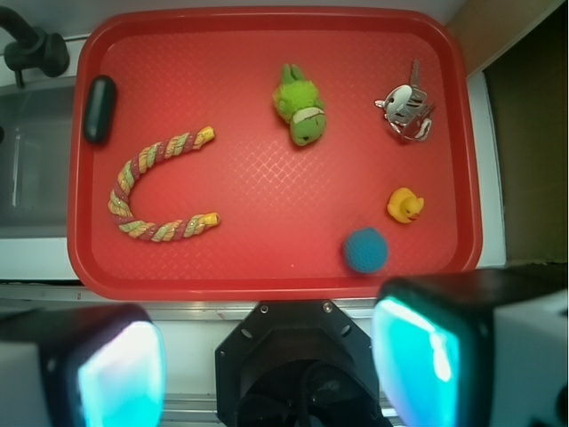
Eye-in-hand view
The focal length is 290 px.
Could you work out the distance between the dark green pickle-shaped toy at x=100, y=108 and the small yellow rubber duck at x=405, y=205? Measure in m.
0.316 meters
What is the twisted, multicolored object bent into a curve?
A piece of rope
Estimate depth: the small yellow rubber duck at x=405, y=205. Measure in m.
0.280 meters
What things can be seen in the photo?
A red tray holds a curved rope, a dark capsule-shaped object, a green toy figure, a silver and white object, a yellow duck and a blue ball, with a sink and faucet to the left and the gripper in front.
Please determine how far apart the blue ball at x=366, y=251 and the surface at x=534, y=117 are. Measure in m.
0.219 meters
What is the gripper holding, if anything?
Nothing
